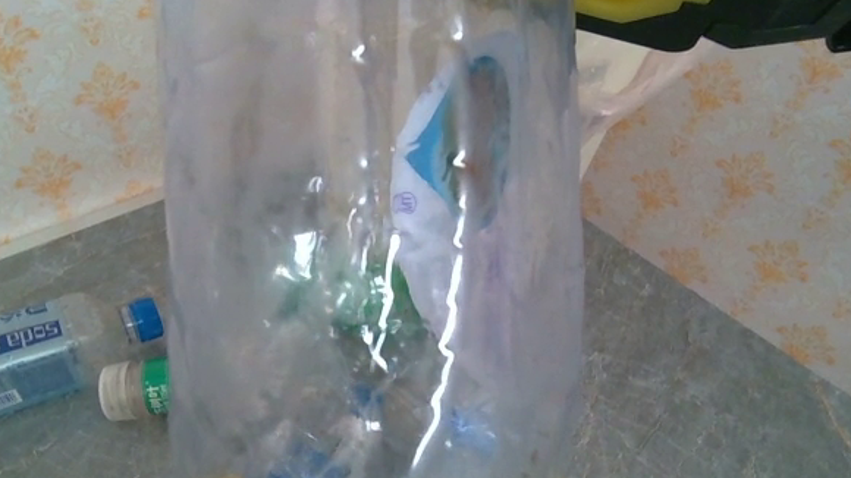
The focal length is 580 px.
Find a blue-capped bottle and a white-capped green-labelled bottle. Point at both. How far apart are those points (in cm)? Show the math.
Blue-capped bottle: pixel (2, 364), depth ≈ 37.2 cm
White-capped green-labelled bottle: pixel (131, 386), depth ≈ 39.1 cm
Gap in the image plane ≈ 7.8 cm
Depth gap = 39.1 − 37.2 = 1.9 cm
Straight-line distance = √(gap in the image plane² + depth gap²) = √(7.8² + 1.9²) = 8.0 cm
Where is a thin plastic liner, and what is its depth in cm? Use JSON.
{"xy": [373, 191], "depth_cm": 6.4}
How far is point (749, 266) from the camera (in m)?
0.60
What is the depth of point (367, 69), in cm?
6.4
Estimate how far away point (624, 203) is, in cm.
67.6
